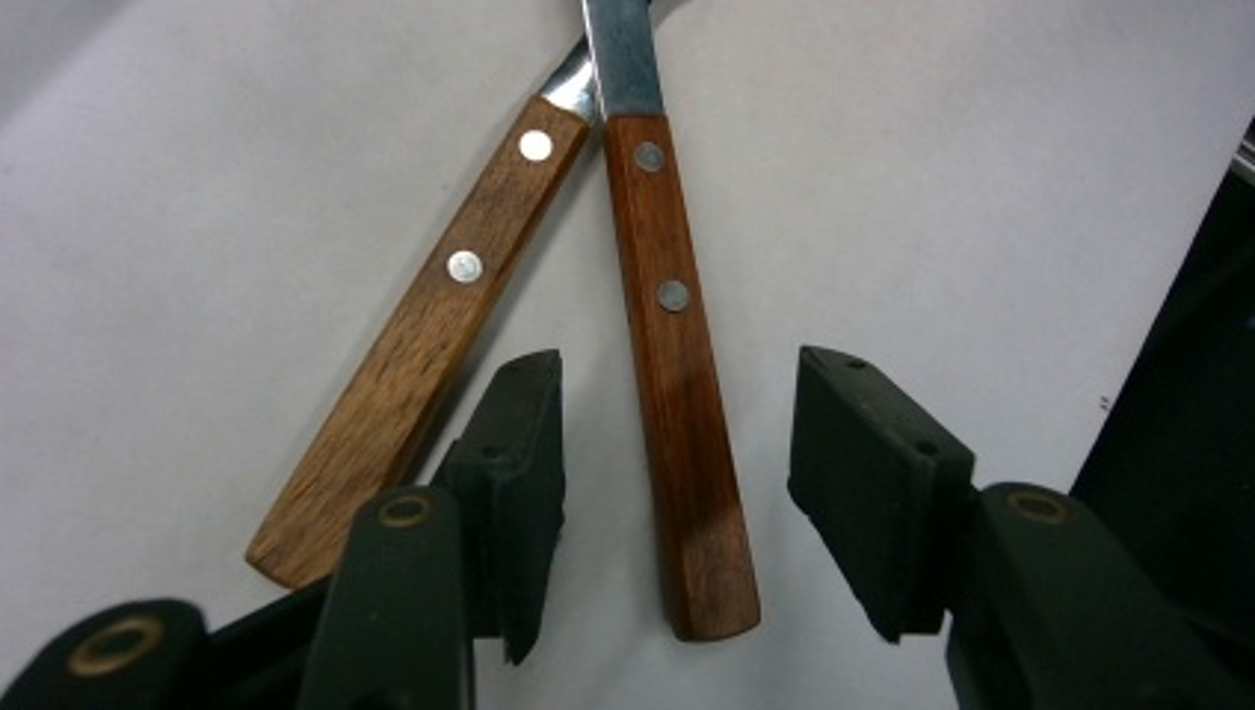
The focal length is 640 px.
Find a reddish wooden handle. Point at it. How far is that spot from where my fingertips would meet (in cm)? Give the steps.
Where the fingertips would meet: at (681, 398), depth ≈ 11.4 cm
Reddish wooden handle: at (673, 400), depth ≈ 11.7 cm
Ahead = object depth − fingertip depth = 11.7 − 11.4 = 0.3 cm
Right of the fingertips ≈ -0.1 cm
Down from the fingertips ≈ 0.1 cm
Straight-line distance = √(ahead² + right² + down²) = √(0.3² + (-0.1)² + 0.1²) = 0.3 cm
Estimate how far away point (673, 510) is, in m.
0.11
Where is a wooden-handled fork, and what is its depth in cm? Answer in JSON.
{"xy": [430, 335], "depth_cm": 11.4}
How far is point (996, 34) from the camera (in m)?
0.16
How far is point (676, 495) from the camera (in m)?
0.11
